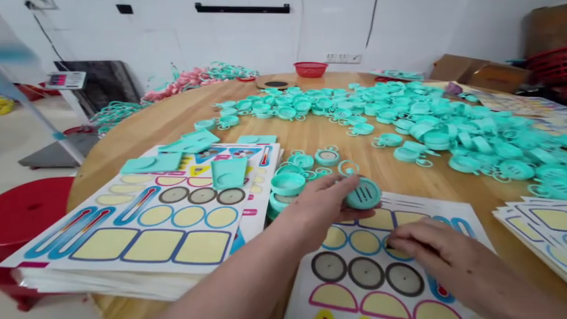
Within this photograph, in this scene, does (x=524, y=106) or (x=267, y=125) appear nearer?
(x=267, y=125)

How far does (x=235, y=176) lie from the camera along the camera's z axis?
36.0cm

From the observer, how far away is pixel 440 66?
1.383 metres

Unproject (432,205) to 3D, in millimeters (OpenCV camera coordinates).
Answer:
(217, 89, 332)

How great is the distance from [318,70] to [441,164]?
0.845 m

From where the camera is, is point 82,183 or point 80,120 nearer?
point 82,183

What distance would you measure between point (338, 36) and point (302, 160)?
1.450 metres

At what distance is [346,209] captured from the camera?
0.290 m

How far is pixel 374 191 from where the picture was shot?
275 millimetres

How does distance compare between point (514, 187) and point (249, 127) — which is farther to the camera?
point (249, 127)

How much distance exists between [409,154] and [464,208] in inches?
5.80

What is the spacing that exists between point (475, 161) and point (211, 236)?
47.2cm

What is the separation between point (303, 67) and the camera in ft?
3.288

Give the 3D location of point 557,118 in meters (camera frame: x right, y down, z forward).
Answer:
(0.812, -0.158, 0.601)

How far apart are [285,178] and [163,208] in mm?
161

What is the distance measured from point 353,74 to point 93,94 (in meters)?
1.829

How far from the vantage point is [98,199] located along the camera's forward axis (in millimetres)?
336

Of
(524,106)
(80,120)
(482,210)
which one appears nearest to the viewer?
(482,210)

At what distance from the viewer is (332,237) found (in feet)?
0.969

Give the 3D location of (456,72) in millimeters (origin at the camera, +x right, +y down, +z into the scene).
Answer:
(1013, -675, 1189)

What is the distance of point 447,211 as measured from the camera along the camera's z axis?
0.322 m

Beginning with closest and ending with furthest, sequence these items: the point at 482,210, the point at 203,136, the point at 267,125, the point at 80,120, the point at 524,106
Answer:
the point at 482,210
the point at 203,136
the point at 267,125
the point at 524,106
the point at 80,120

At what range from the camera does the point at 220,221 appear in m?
0.294
